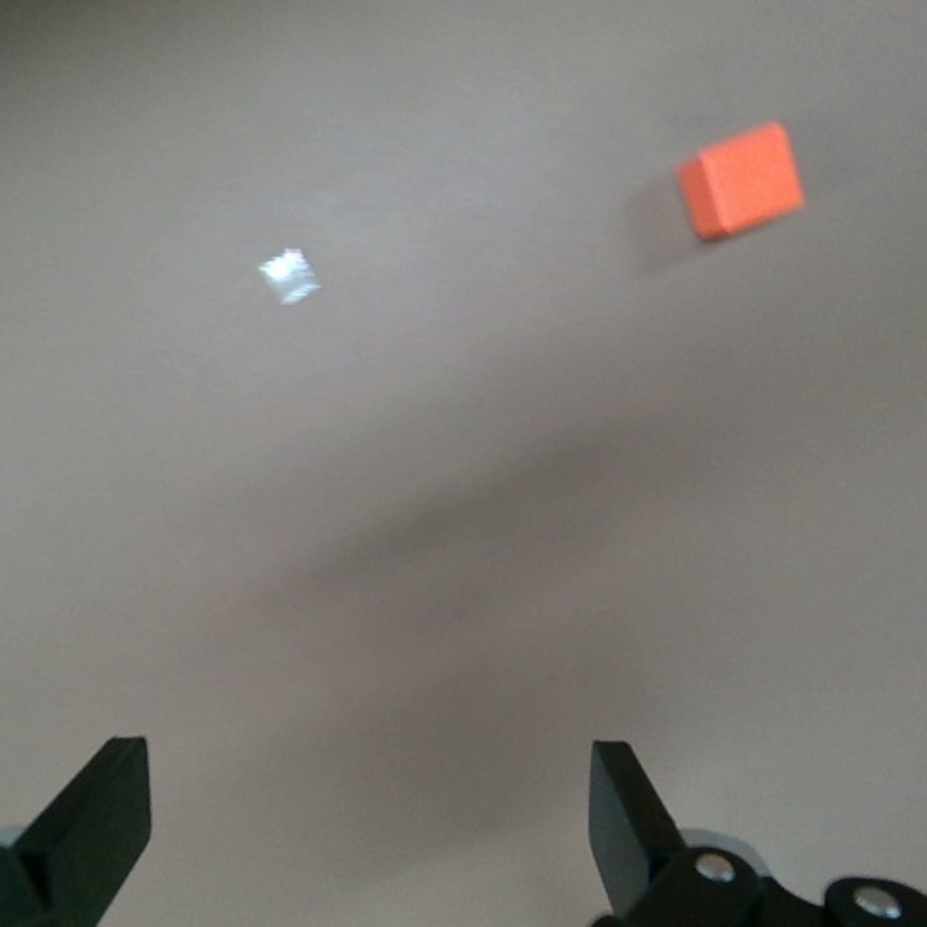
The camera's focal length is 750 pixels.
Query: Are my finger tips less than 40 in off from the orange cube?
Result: yes
